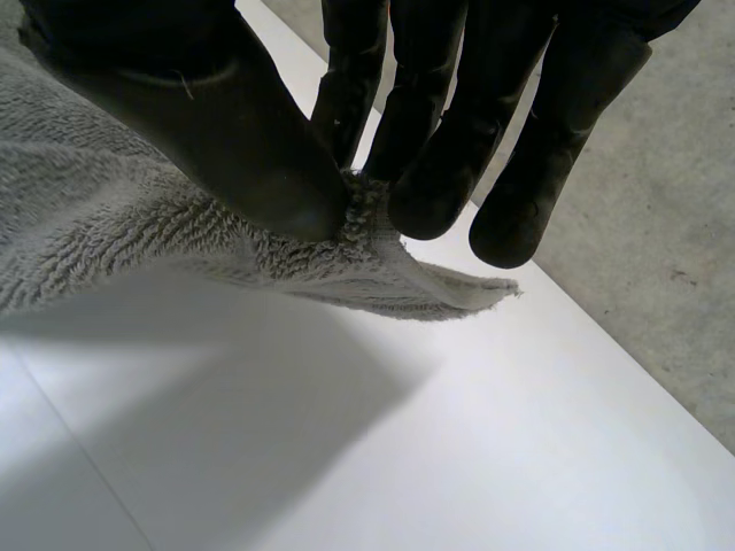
How far into the scene is pixel (651, 462), counting from the camera? 40.7 cm
How far into the scene is pixel (641, 172), counting from the camera? 51.1 cm
How far into the scene is pixel (573, 325), counting from the camera? 50.8 cm
How far into the scene is pixel (694, 122), counting from the camera? 47.6 cm
How far into the scene is pixel (726, 204), counting from the camera? 48.0 cm
